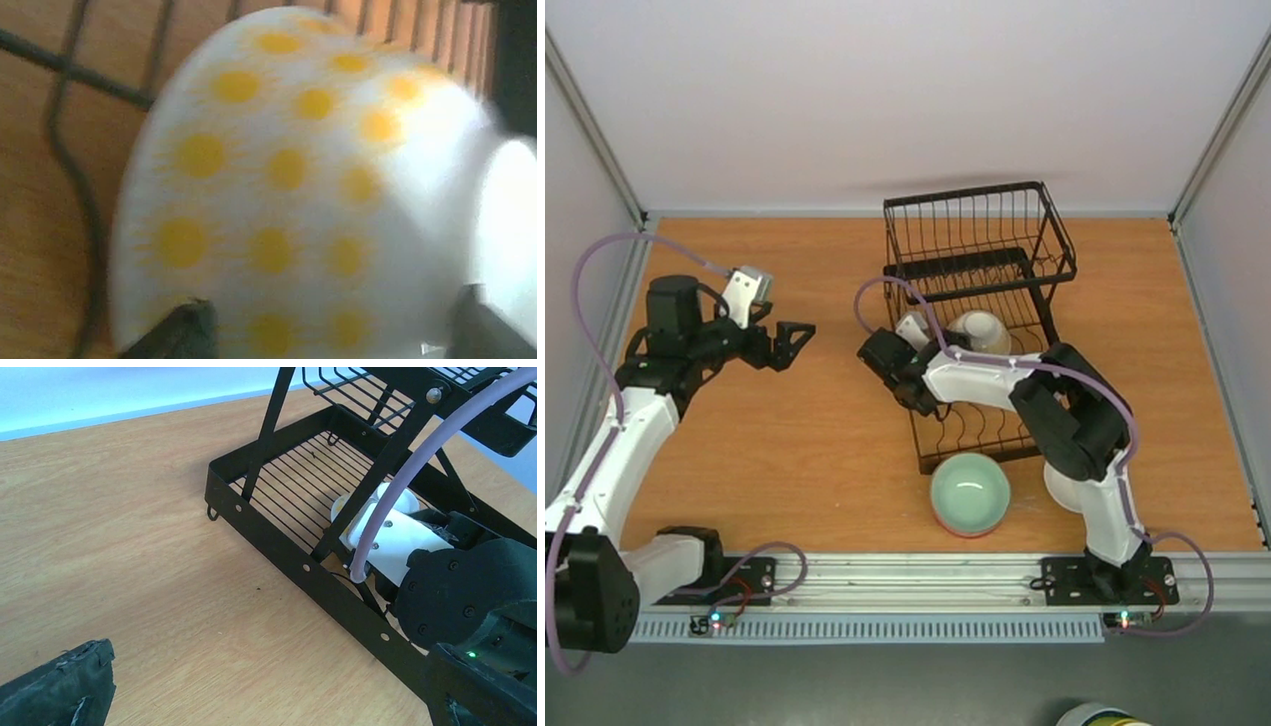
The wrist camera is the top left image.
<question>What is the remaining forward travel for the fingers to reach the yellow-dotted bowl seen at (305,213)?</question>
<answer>1.1cm</answer>
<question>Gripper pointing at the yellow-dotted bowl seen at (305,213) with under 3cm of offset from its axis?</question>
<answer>yep</answer>
